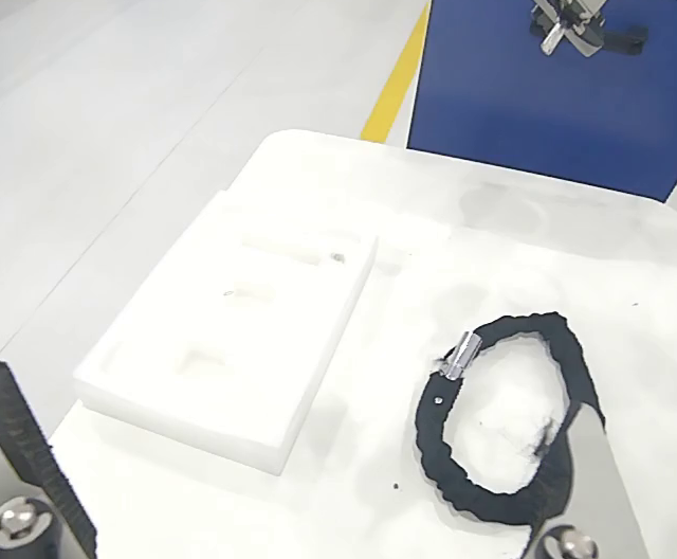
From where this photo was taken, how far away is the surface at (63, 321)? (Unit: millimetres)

1339 millimetres

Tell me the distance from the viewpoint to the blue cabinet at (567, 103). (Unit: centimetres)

77.0 centimetres

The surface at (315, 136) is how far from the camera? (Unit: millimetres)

823 millimetres

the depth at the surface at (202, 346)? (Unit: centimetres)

46.9 centimetres

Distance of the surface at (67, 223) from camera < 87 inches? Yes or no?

yes

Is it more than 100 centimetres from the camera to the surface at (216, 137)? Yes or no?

yes

